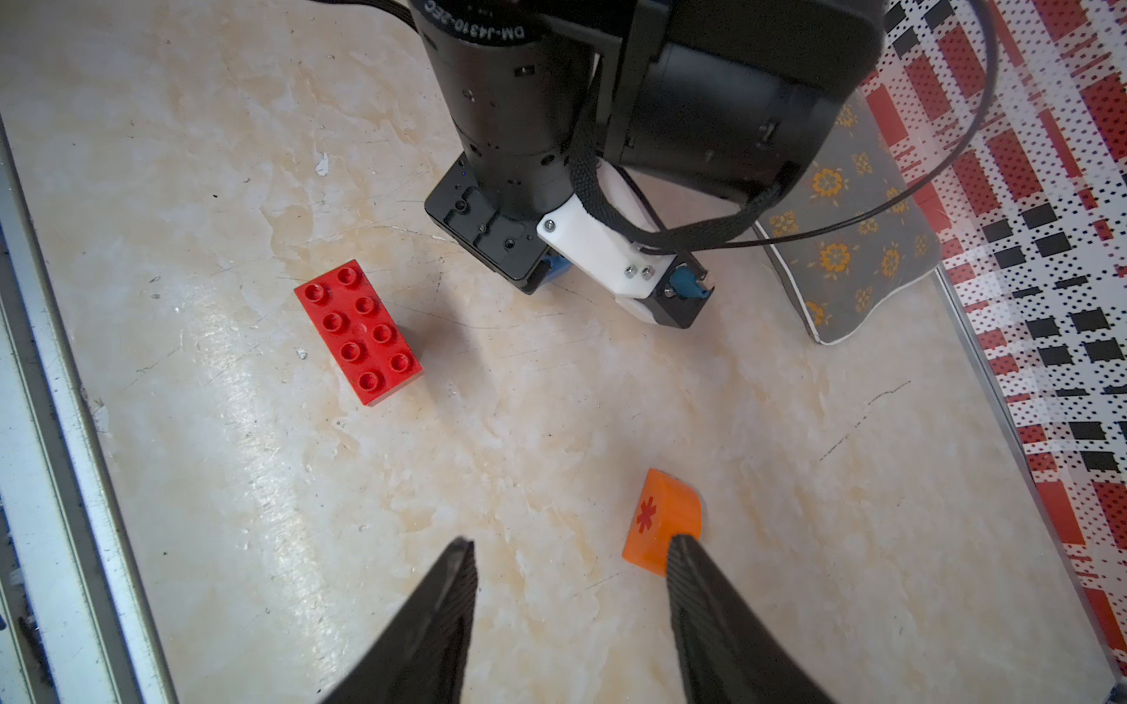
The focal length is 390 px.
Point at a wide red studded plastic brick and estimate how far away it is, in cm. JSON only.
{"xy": [354, 324], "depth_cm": 19.9}
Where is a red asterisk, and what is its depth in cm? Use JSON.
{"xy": [647, 507], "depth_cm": 29.0}
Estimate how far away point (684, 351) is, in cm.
33.9
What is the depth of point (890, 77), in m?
0.47
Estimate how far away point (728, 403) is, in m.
0.34
